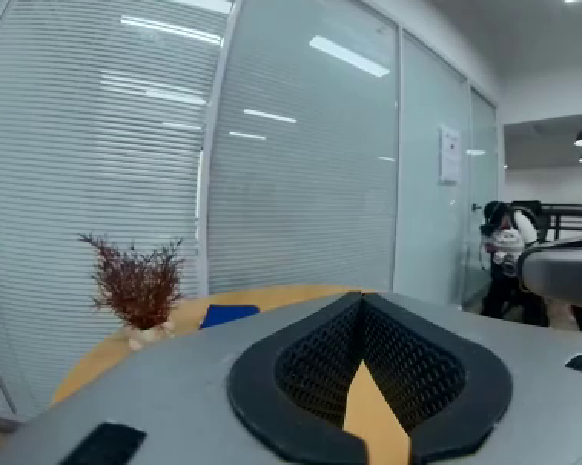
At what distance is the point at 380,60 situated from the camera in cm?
106.3

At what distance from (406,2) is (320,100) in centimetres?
123.2

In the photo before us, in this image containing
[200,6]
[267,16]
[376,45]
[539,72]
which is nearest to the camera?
[200,6]

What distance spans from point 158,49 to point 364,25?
3.692 ft

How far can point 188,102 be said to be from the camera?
788 mm

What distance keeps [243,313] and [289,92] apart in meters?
0.882

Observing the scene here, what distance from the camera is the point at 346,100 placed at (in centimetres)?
103.6

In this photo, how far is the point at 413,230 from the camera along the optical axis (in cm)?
140.2

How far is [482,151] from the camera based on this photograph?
67.90 inches

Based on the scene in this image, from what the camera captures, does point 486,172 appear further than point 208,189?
Yes

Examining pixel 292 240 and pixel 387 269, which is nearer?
pixel 292 240

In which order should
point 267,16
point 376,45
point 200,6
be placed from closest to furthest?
point 200,6 < point 267,16 < point 376,45

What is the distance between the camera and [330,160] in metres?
1.068

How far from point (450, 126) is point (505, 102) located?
1.489 metres

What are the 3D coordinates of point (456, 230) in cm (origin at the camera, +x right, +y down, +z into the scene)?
(140.2, 4.6, 167.4)

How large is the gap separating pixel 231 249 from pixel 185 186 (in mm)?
299

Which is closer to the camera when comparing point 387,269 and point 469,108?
point 387,269

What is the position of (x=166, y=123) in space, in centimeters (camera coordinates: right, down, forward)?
(-47.4, -36.9, 77.9)

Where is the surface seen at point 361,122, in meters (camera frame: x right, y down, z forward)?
(0.361, -0.588, 1.097)

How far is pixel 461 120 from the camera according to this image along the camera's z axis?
148.3 centimetres

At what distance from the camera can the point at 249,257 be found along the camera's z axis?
1.007m

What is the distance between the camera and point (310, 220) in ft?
3.564

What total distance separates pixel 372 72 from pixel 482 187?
1768 millimetres
